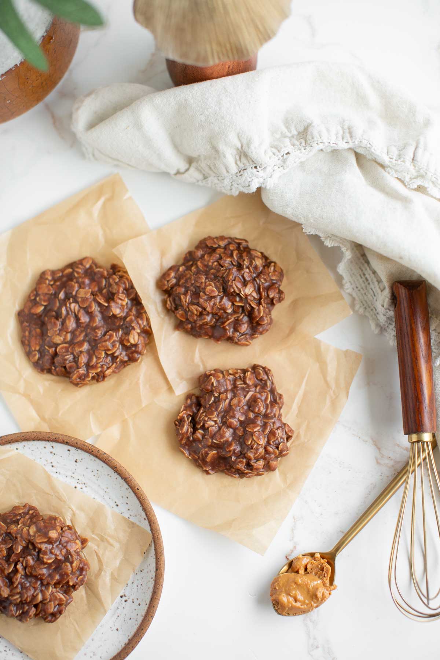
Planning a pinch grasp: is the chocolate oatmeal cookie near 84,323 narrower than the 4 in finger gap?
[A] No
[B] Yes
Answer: [B]
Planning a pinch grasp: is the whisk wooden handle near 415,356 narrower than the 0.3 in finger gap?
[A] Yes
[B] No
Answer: [B]
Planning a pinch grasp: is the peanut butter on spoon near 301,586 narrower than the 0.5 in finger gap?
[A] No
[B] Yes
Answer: [A]
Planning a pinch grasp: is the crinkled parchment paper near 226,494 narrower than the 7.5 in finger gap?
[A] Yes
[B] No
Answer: [A]
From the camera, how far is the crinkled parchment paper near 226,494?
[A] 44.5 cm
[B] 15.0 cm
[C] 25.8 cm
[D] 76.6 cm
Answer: [A]
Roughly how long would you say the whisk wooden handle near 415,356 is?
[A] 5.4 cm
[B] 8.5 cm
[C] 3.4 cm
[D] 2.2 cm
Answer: [B]
